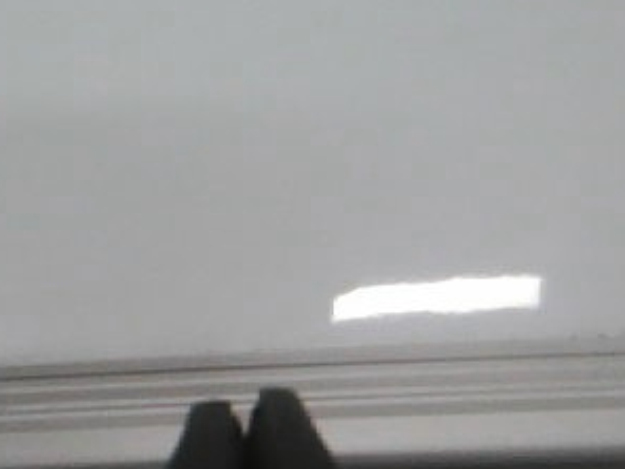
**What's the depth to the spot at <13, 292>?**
7.5 in

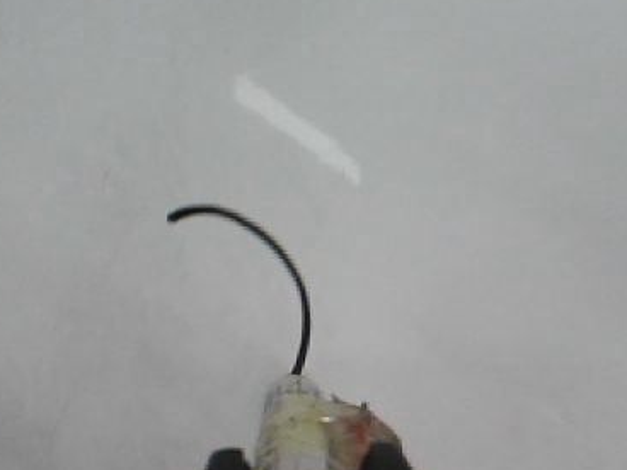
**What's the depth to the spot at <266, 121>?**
9.1 in

